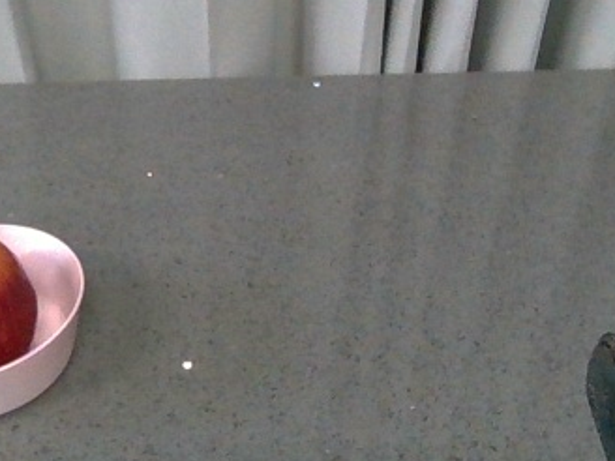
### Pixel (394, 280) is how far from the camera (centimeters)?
47.6 centimeters

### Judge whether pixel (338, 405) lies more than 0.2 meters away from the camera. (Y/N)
Y

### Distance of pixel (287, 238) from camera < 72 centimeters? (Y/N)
Y

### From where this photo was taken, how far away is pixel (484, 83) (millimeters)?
742 millimeters

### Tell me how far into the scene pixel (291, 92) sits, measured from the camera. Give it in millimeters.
704 millimeters

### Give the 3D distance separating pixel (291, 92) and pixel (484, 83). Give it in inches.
7.5 inches

